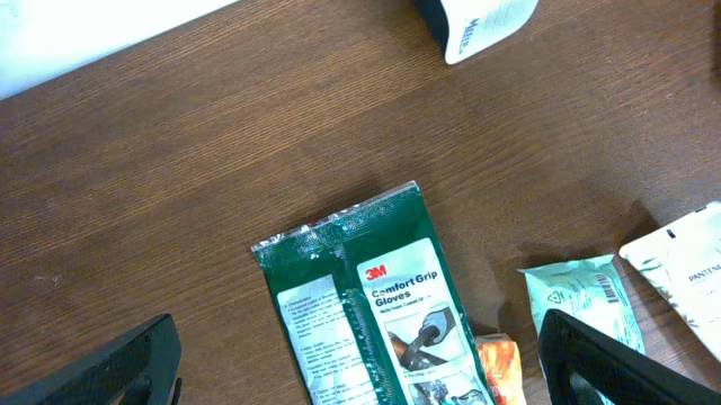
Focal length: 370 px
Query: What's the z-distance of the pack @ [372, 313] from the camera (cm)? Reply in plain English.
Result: Roughly 27.2cm from the viewpoint.
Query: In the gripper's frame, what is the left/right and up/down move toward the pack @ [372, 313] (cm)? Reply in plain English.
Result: The gripper should go 0.8cm right and 12.1cm down.
